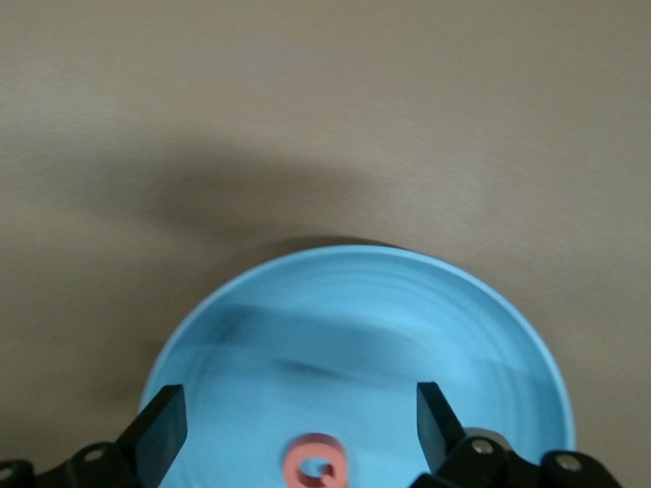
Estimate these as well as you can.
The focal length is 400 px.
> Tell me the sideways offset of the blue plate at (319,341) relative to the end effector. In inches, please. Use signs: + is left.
-0.3
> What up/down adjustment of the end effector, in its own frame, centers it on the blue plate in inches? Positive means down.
-0.4
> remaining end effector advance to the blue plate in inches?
1.3
